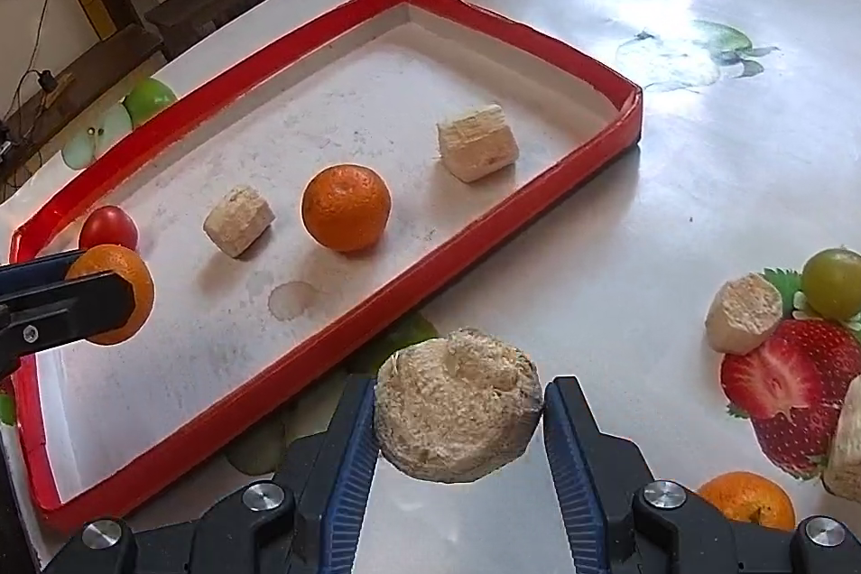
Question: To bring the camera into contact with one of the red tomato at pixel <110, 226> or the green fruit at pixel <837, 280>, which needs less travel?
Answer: The green fruit

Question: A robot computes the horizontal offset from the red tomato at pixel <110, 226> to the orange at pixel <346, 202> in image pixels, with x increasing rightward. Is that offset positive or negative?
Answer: Positive

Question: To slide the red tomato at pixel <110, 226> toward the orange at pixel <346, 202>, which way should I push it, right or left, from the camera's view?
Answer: Right

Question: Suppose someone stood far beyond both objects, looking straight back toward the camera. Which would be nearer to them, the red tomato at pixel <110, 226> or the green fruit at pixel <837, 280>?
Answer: The red tomato

